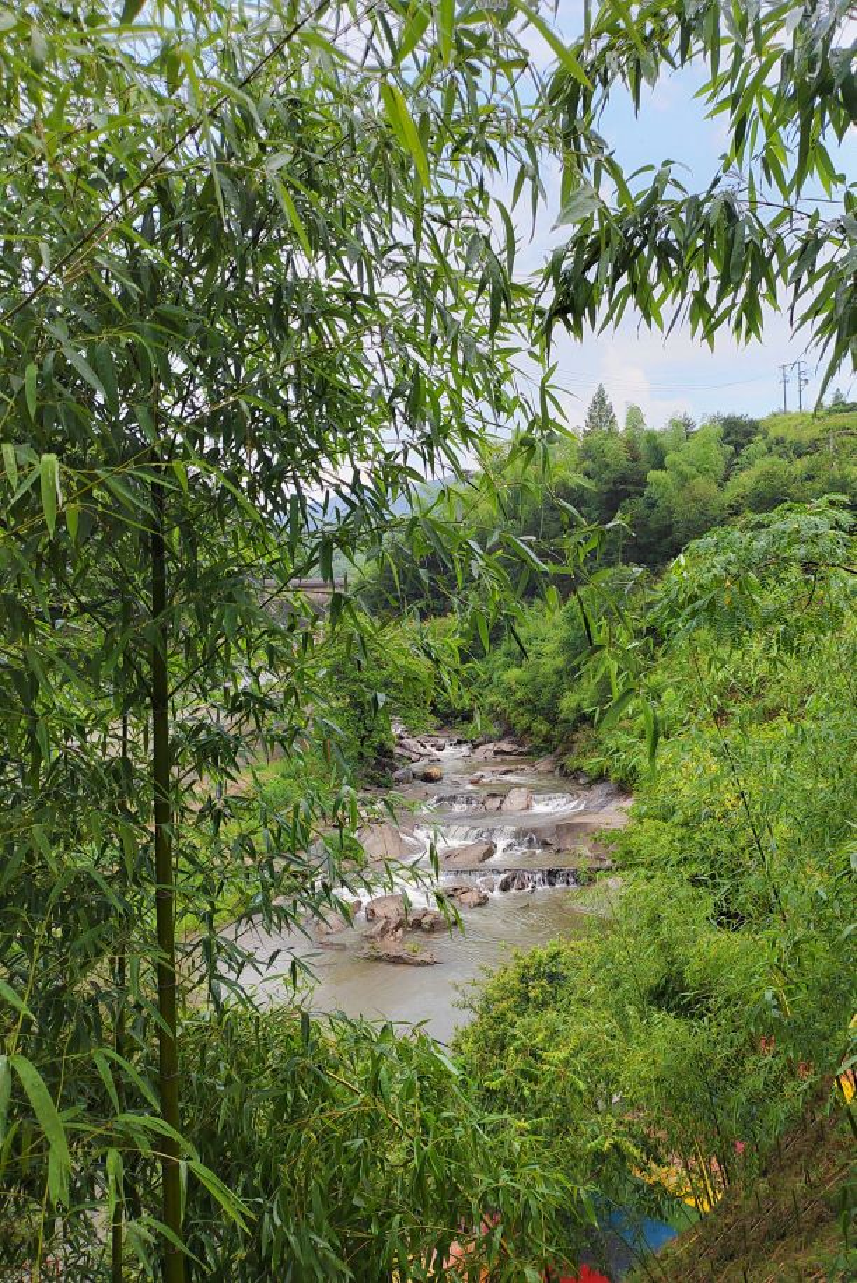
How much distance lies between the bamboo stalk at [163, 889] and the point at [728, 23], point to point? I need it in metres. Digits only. 2.32
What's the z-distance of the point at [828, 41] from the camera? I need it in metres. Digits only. 2.05
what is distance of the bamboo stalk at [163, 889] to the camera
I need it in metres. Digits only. 2.37
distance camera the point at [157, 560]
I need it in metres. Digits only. 2.43
